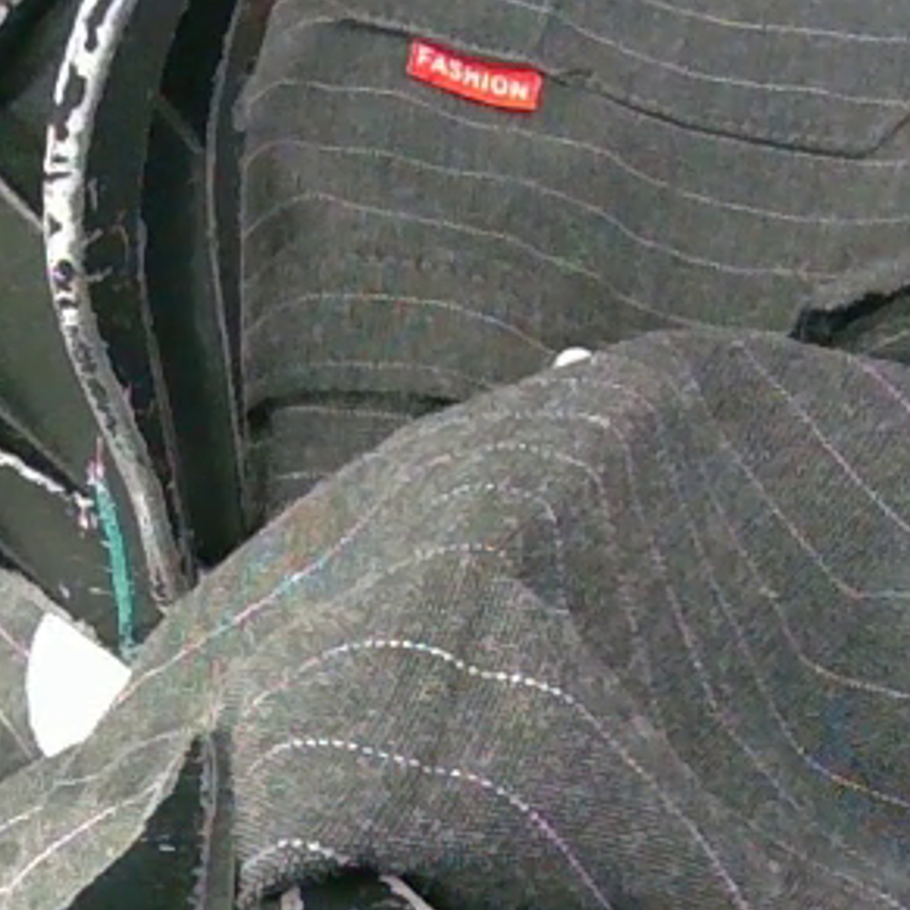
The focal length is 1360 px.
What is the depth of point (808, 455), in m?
0.174
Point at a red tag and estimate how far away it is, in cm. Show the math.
Pixel: (505, 85)
Edges: (410, 62), (540, 95)
Span in pixels = sqrt((540 - 410)**2 + (95 - 62)**2) = 134 px
Real span ~ 2.4 cm
Distance from the camera = focal length * real span / span in pixels = 1360 * 2.4 / 134 = 24.4 cm
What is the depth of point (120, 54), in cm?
12.7
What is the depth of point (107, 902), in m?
0.096
